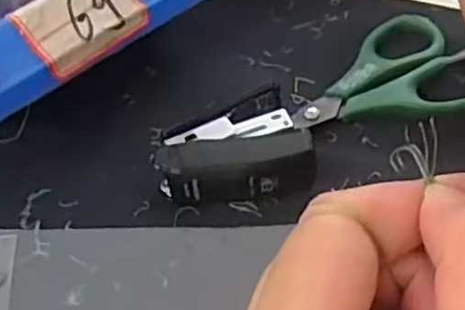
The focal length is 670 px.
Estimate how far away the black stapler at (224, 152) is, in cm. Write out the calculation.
Endpoints: (166, 197), (305, 129)
True span ≈ 5.6 cm
Apparent span = √((305 - 166)² + (197 - 129)²) = 155 px
Distance = focal length · true span / apparent span = 670 · 5.6 / 155 = 24.2 cm
